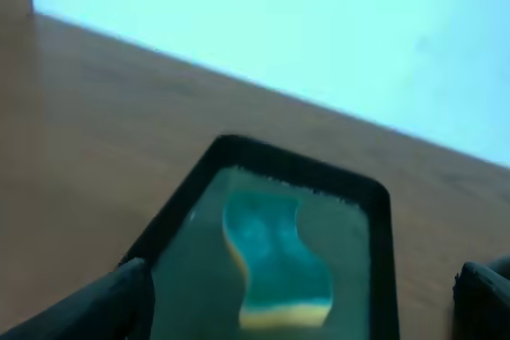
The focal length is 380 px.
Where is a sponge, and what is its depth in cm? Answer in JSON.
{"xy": [288, 297], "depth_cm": 25.7}
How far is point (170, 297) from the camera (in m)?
0.261
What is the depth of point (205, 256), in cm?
30.0
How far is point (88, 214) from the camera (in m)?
0.304
